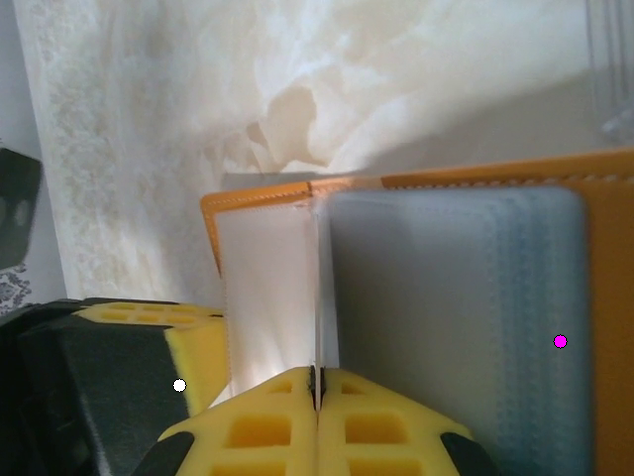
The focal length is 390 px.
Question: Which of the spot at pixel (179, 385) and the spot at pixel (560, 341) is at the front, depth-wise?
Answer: the spot at pixel (560, 341)

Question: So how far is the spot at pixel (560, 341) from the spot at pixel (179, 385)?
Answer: around 0.116 m

